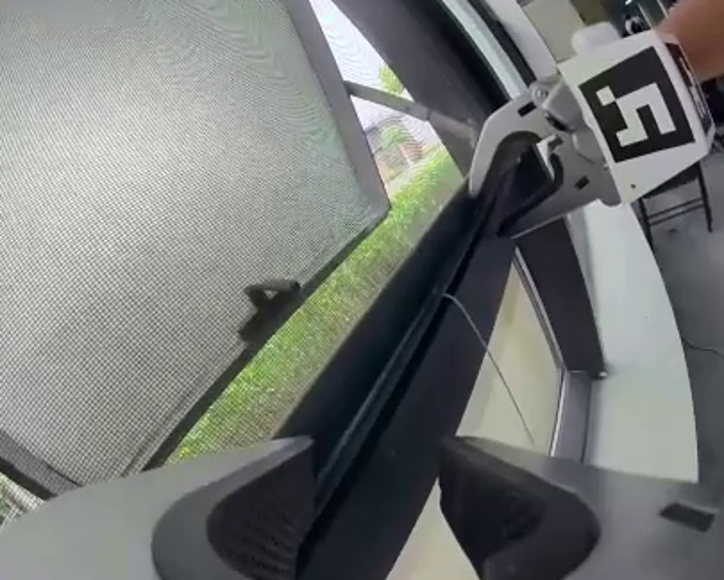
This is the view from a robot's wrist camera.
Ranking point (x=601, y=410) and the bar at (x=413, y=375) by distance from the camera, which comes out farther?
point (x=601, y=410)
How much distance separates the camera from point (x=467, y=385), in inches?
7.9 in
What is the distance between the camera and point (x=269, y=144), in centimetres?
43.7 cm
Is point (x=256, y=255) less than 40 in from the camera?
yes
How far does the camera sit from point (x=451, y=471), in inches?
3.0 in
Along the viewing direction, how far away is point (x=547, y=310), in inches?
24.2 in
